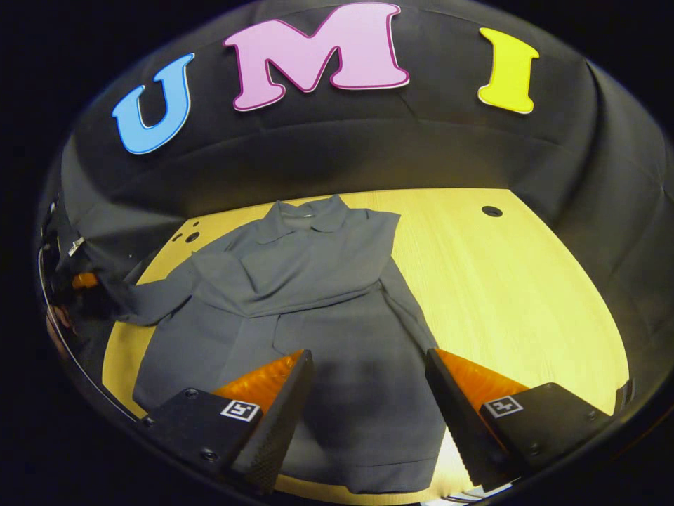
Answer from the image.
Report the depth value at the point at column 302, row 192.
A) 0.61 m
B) 2.50 m
C) 0.97 m
D) 1.56 m
A) 0.61 m
The point at column 333, row 372 to the point at column 302, row 192, how far?
A) 2.10 m
B) 0.26 m
C) 0.52 m
D) 1.04 m
C) 0.52 m
What is the depth value of the point at column 345, row 312?
A) 0.61 m
B) 0.16 m
C) 0.31 m
C) 0.31 m
whether the point at column 195, row 358 is farther from the viewer than the point at column 542, row 250
A) No
B) Yes
A) No
What distance separates the point at column 230, row 362 from the camera?
A) 0.27 m
B) 0.13 m
C) 0.38 m
D) 0.19 m
A) 0.27 m
Depth reading at the point at column 431, row 210?
A) 0.49 m
B) 1.04 m
A) 0.49 m
Along the viewing direction, how far away is the point at column 333, row 372?
A) 0.50 m
B) 0.24 m
B) 0.24 m
how far away is the point at column 345, row 312 from the point at column 431, row 210
A) 0.59 m
B) 1.72 m
C) 1.01 m
D) 0.34 m
D) 0.34 m
